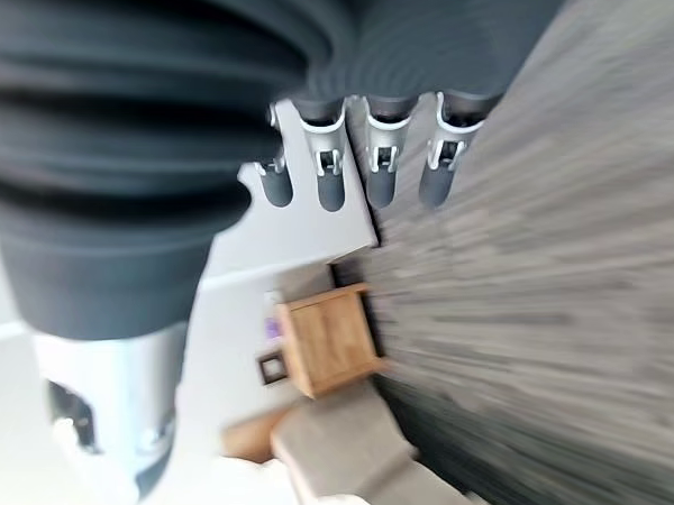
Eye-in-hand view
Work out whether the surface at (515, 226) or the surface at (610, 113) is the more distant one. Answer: The surface at (515, 226)
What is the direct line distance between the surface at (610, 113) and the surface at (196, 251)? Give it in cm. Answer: 78.9 centimeters
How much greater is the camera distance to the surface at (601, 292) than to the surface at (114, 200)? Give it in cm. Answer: 65.6 centimeters
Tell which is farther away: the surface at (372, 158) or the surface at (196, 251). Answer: The surface at (372, 158)
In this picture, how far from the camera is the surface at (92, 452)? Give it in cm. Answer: 14.5 centimeters
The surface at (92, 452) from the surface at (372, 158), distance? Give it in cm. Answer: 17.7 centimeters
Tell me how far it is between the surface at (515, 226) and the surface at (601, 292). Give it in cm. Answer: 22.6 centimeters
